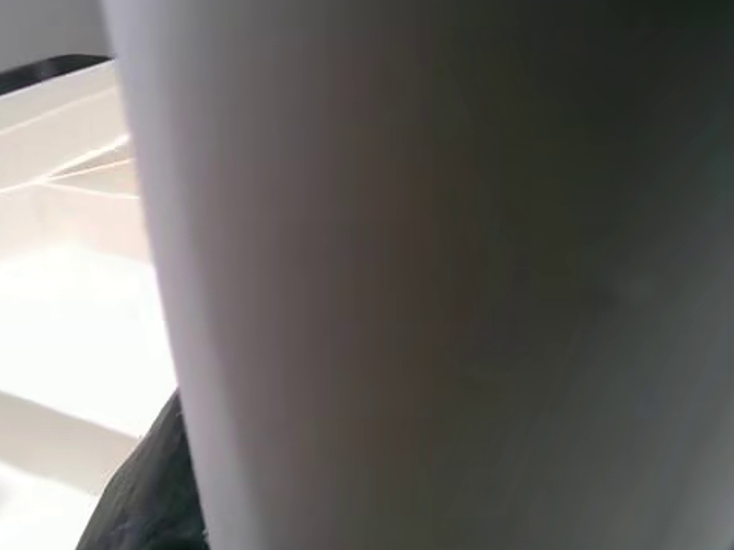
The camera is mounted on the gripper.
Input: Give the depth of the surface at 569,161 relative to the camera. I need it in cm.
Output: About 4.5 centimeters from the camera.
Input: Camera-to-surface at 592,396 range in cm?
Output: That's 5.3 centimeters.
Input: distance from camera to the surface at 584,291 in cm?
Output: It's about 4.9 centimeters away.
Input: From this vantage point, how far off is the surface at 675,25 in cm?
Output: Roughly 4.3 centimeters.
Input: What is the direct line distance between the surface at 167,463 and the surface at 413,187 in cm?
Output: My estimate is 4.1 centimeters.
